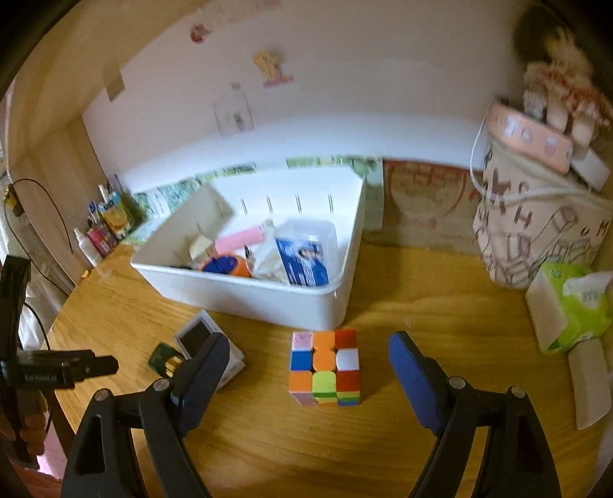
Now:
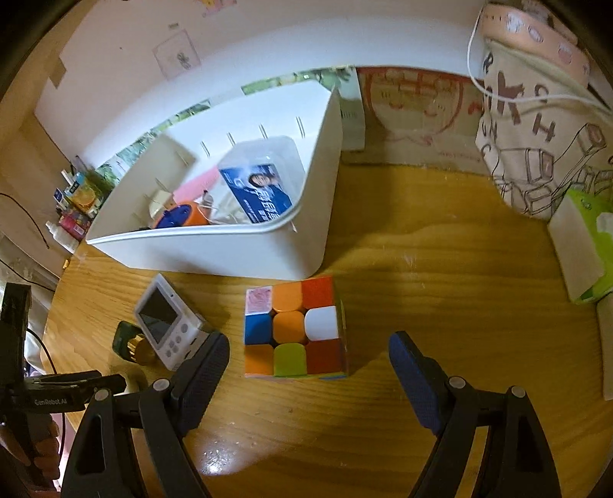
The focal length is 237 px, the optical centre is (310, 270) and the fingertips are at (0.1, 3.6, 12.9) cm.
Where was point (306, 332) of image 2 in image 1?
[336, 364]
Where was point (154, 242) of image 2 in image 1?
[200, 282]
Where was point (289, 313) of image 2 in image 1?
[325, 351]
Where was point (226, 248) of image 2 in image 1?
[272, 301]
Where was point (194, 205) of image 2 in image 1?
[241, 260]
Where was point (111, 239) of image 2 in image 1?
[155, 270]
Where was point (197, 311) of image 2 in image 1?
[235, 346]
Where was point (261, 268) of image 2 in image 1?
[298, 319]
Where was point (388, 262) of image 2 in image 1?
[393, 323]
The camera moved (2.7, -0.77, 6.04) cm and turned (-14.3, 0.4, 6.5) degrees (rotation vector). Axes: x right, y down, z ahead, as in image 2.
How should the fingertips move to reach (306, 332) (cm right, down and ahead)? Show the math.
Match in image 1: (336, 364)
Lens distortion: too large to triangulate
Estimated depth ≈ 12.0 cm
Right of the camera = (x - centre x) · depth / focal length = (306 - 310) · 12.0 / 237 = -0.2 cm
Down from the camera = (y - centre y) · depth / focal length = (332 - 270) · 12.0 / 237 = 3.1 cm
From the fingertips = (right, down, depth) - fingertips = (-0.2, 3.1, 12.0) - (0.1, 3.6, 12.9) = (-0.3, -0.5, -0.9) cm
Is that point where the fingertips would close? yes
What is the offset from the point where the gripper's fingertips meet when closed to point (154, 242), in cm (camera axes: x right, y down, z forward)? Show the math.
Match in image 1: (200, 282)
Lens distortion: too large to triangulate
Estimated depth ≈ 16.5 cm
Right of the camera ≈ -12.9 cm
Down from the camera ≈ -2.4 cm
From the fingertips = (right, down, depth) - fingertips = (-12.9, -2.4, 16.5) - (0.1, 3.6, 12.9) = (-13.0, -6.0, 3.6) cm
Is that point where the fingertips would close? no
